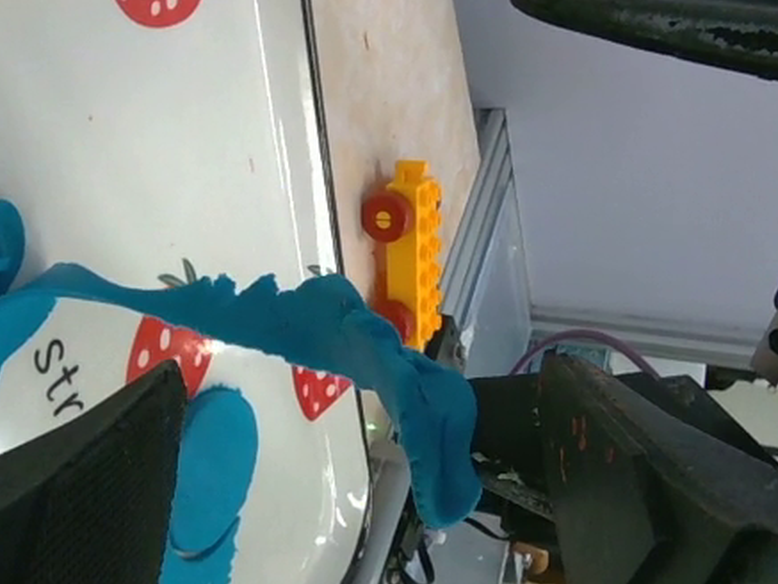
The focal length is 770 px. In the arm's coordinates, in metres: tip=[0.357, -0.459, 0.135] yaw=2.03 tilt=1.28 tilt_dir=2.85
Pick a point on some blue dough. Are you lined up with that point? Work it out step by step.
Blue dough: at (310, 323)
Going straight down, the gripper lands at: (314, 368)
Error right in the image: about 0.000 m
Error up in the image: about 0.009 m
Image right, in the arm's axes = (cos(yaw), sin(yaw)) = (cos(2.03), sin(2.03)) = (-0.443, 0.896)
Image up, in the arm's axes = (-sin(yaw), cos(yaw)) = (-0.896, -0.443)
Move = error right * image right + error up * image up = 0.000 * (-0.443, 0.896) + 0.009 * (-0.896, -0.443) = (-0.008, -0.004) m
New position = tip + move = (0.357, -0.459) + (-0.008, -0.004) = (0.349, -0.463) m
Length of the move = sqrt((-0.008)^2 + (-0.004)^2) = 0.009 m
Lined up (within 0.02 m)? 0.009 < 0.02, so yes
